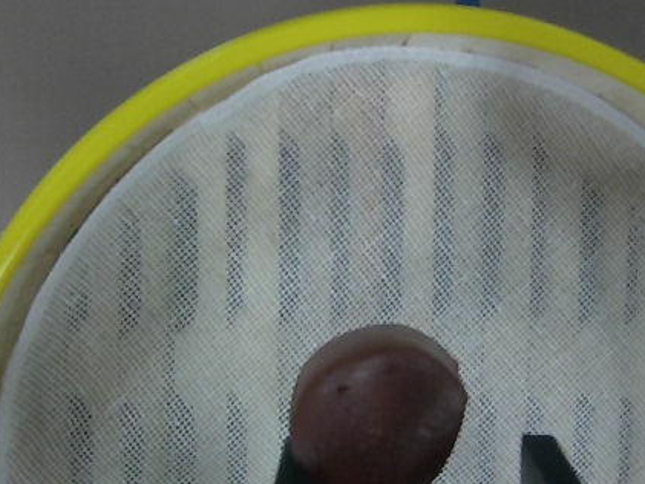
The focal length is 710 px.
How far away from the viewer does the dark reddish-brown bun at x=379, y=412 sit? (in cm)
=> around 13.5 cm
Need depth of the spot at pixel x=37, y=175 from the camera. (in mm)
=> around 275 mm
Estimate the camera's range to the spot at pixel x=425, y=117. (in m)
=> around 0.188 m
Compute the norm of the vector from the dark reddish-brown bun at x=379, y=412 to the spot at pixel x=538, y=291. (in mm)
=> around 80 mm
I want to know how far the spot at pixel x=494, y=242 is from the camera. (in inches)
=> around 7.6 in
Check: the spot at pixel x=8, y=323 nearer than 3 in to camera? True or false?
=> false
